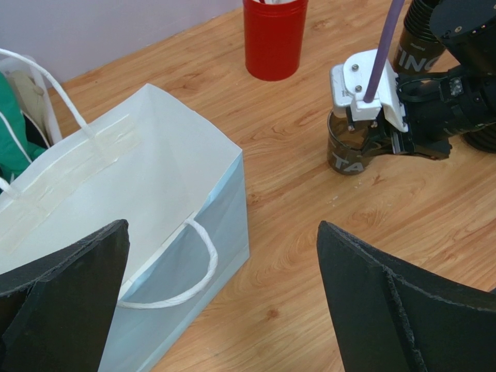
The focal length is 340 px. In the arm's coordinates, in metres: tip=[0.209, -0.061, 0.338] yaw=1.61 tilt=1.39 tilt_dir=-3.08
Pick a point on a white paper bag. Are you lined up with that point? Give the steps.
White paper bag: at (121, 178)
Going straight down, the gripper lands at: (247, 327)
Error right in the picture: about -0.118 m
Error up in the picture: about 0.119 m
Picture right, in the arm's axes = (cos(yaw), sin(yaw)) = (cos(1.61), sin(1.61)) = (-0.039, 0.999)
Picture up, in the arm's axes = (-sin(yaw), cos(yaw)) = (-0.999, -0.039)
Move = error right * picture right + error up * picture up = -0.118 * (-0.039, 0.999) + 0.119 * (-0.999, -0.039) = (-0.114, -0.123) m
Target = tip + move = (0.209, -0.061) + (-0.114, -0.123) = (0.095, -0.184) m
Length of the move = sqrt((-0.114)^2 + (-0.123)^2) = 0.168 m
Lined up (within 0.02 m)? 0.168 >= 0.02, so no
